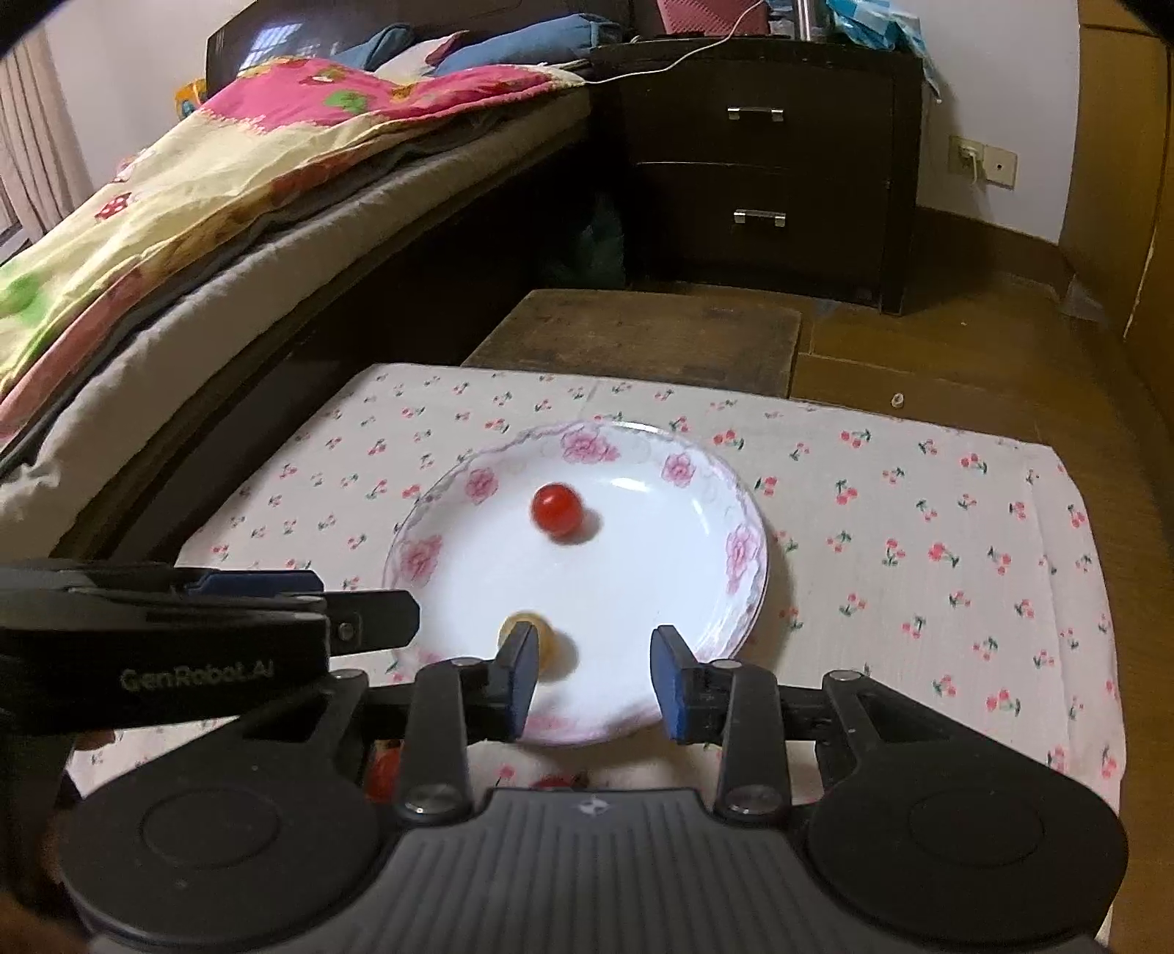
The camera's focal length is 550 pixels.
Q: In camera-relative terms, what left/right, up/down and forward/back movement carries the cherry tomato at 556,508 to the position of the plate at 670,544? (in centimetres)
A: 5.9 cm to the right, 1.9 cm down, 0.8 cm back
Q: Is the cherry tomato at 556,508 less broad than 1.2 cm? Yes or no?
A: no
